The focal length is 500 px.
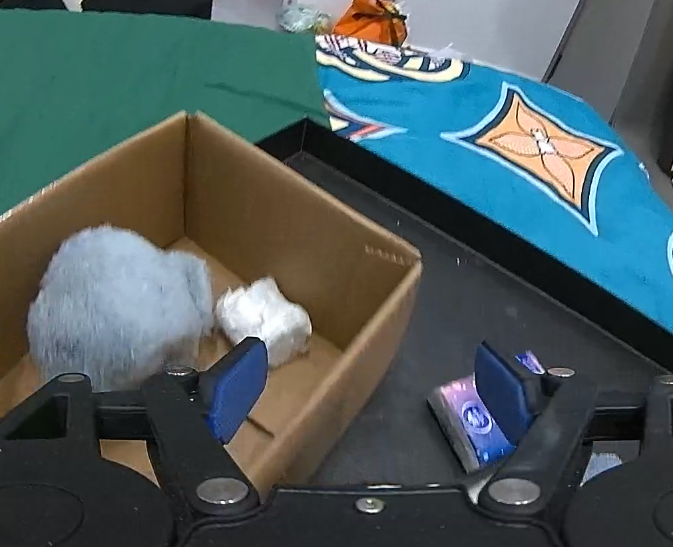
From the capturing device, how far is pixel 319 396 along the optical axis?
0.540ft

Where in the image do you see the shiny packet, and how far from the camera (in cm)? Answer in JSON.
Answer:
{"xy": [472, 421], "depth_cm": 25.3}

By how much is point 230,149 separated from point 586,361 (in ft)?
0.896

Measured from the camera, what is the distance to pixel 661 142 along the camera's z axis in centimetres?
63.2

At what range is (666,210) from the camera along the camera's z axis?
18.75 inches

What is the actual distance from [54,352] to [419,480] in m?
0.191

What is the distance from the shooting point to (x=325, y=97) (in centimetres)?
48.4

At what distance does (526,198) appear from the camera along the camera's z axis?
0.441m

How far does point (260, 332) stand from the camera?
24.7cm

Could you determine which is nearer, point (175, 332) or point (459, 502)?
point (459, 502)

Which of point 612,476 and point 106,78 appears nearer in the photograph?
point 612,476

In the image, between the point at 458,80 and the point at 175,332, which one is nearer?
the point at 175,332

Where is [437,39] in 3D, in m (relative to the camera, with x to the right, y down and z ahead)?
(0.323, -0.755, 1.460)

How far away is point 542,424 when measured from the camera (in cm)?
7.4

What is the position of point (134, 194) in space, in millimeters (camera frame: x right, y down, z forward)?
(-108, -40, 247)

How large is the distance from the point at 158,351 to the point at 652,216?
0.491m

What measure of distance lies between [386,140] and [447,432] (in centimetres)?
29.1

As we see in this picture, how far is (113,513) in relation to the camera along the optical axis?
0.052 m
